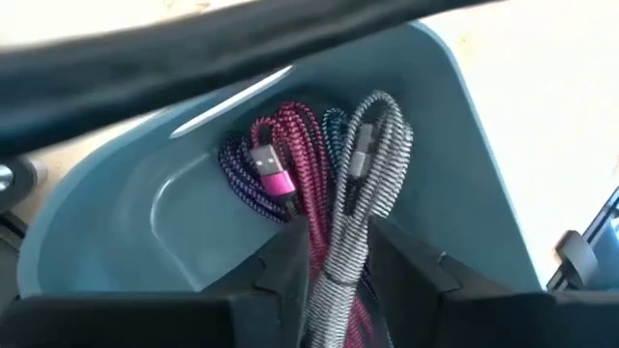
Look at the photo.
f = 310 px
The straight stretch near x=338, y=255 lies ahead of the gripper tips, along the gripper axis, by 0.9 inches.
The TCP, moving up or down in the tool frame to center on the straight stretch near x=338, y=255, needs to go 1.0 inches down.
